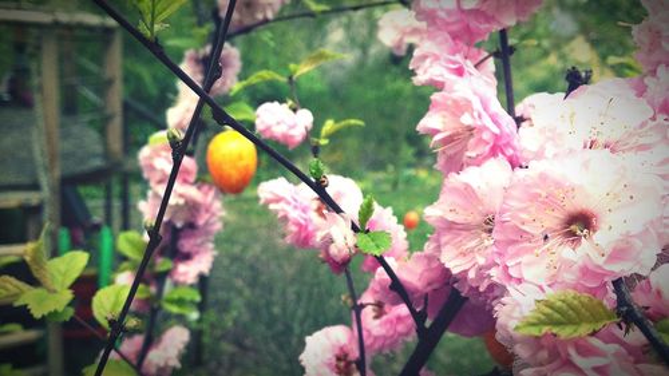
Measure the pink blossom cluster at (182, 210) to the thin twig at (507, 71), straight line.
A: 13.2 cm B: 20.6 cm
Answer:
B: 20.6 cm
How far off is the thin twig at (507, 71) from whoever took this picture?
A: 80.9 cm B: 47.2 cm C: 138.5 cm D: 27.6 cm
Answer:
D: 27.6 cm
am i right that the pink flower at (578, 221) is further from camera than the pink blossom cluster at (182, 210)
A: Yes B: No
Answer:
B: No
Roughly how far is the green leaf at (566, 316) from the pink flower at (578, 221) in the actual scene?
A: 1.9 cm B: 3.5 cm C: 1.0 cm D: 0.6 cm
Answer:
B: 3.5 cm
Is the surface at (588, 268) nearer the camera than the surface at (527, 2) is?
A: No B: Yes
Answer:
B: Yes
